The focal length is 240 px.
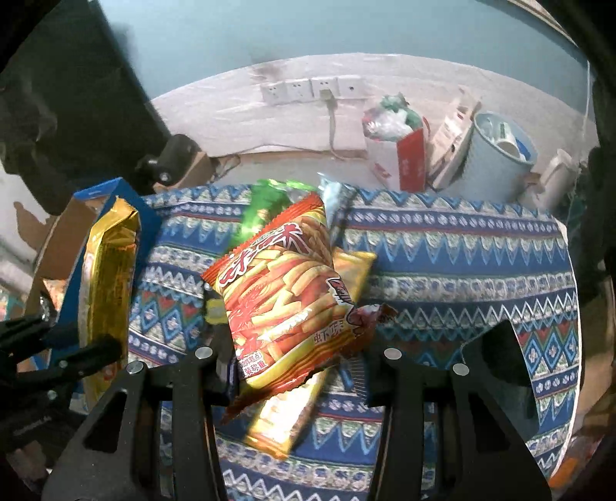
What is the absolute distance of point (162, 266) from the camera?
0.287 meters

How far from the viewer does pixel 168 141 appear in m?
0.861

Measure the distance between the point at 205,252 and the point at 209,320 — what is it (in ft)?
0.336

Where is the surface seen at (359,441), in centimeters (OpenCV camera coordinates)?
(5.8, 18.3, 16.7)

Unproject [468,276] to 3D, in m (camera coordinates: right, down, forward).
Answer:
(0.194, 0.031, 0.219)

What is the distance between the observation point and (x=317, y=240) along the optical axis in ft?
0.359

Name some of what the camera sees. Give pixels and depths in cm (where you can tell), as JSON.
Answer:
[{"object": "gold packet", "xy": [107, 278], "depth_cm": 11.7}, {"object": "green bag", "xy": [266, 212], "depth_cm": 23.5}, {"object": "dark flat slab", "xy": [496, 358]}, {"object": "pale bin", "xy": [496, 153]}, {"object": "red-white bag", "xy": [400, 153], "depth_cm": 54.3}]

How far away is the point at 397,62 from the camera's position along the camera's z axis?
494 millimetres

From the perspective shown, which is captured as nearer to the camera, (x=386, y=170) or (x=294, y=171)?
(x=386, y=170)

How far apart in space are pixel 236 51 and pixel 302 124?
1.202ft

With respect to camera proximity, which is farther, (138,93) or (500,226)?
(138,93)

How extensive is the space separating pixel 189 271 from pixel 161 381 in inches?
9.51

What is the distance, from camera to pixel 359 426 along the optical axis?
0.579 ft

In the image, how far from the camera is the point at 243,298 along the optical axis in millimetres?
87

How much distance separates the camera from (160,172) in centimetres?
79.9

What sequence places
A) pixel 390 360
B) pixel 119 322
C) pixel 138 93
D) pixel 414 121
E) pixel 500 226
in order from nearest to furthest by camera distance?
1. pixel 390 360
2. pixel 119 322
3. pixel 500 226
4. pixel 414 121
5. pixel 138 93

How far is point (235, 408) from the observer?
76mm

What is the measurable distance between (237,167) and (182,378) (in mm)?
1026
